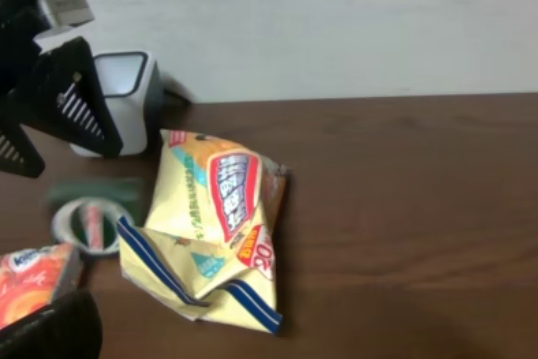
Operator: Please find the distance between the yellow snack bag at (195, 257) and the gripper's fingertips.
(a) 0.40 m
(b) 0.21 m
(c) 0.76 m
Robot: (b) 0.21 m
